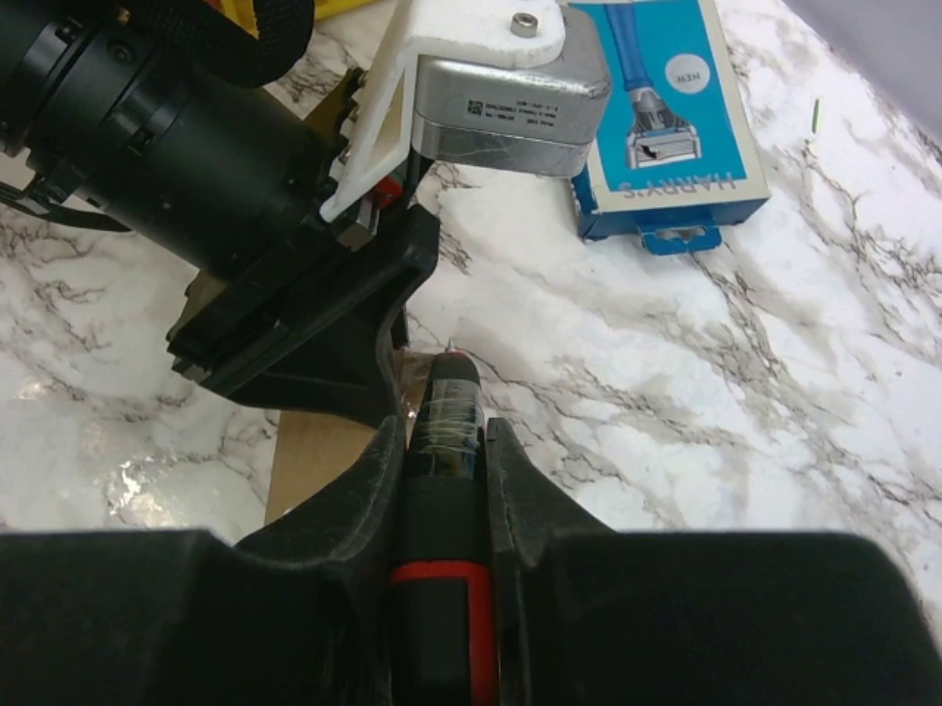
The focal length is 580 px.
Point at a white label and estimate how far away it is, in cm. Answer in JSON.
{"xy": [688, 72], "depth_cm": 37.0}
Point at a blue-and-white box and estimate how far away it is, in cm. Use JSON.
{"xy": [671, 172], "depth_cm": 35.4}
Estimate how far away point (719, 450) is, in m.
0.351
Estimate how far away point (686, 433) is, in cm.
35.0
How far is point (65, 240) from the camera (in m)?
0.326
